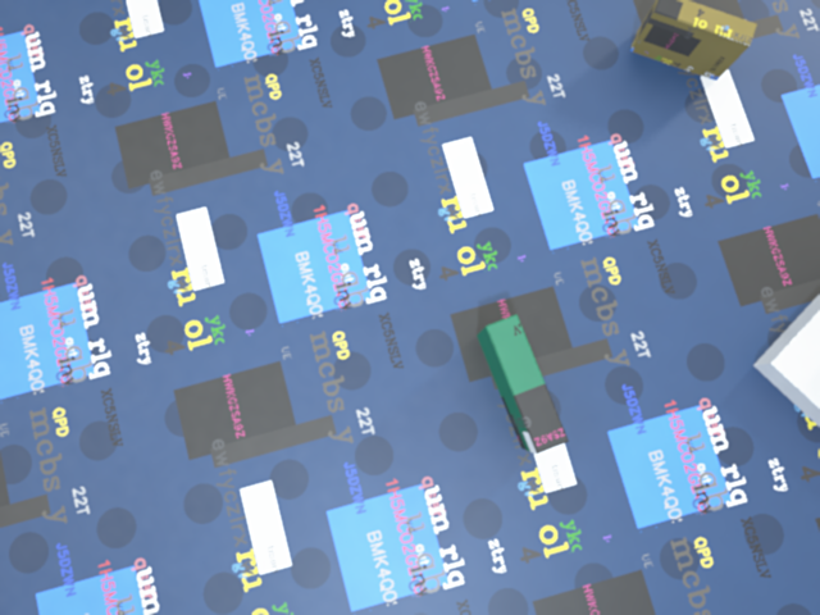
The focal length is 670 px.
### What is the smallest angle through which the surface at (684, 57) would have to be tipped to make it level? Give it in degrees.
90

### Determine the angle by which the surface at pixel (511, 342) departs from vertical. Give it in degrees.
90

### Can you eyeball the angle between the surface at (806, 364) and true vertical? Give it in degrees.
90

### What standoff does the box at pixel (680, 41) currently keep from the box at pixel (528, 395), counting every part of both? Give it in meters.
0.191

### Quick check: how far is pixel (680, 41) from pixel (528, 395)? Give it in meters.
0.229

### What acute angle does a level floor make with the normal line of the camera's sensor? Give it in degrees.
82

